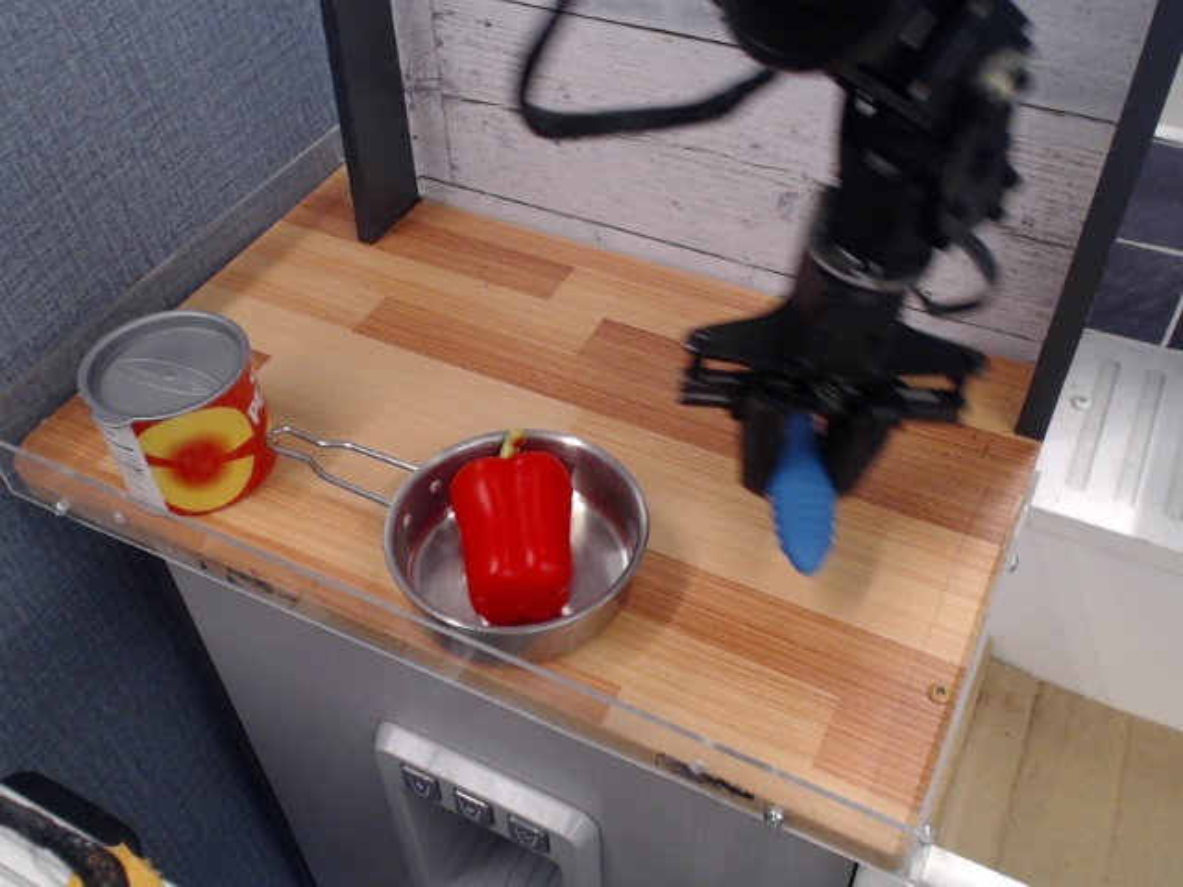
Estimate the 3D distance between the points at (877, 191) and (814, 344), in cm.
6.0
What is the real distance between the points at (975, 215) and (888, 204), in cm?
3.0
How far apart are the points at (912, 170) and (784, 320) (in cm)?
8.4
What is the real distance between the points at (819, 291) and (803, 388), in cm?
4.7
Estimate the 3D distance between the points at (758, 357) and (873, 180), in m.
0.076
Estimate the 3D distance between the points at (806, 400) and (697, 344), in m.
0.048
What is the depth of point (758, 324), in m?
0.393
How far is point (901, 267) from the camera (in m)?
0.347
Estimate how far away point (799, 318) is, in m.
0.391
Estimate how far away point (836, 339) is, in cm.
37.2
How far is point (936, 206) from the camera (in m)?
0.334
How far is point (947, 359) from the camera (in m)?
0.390
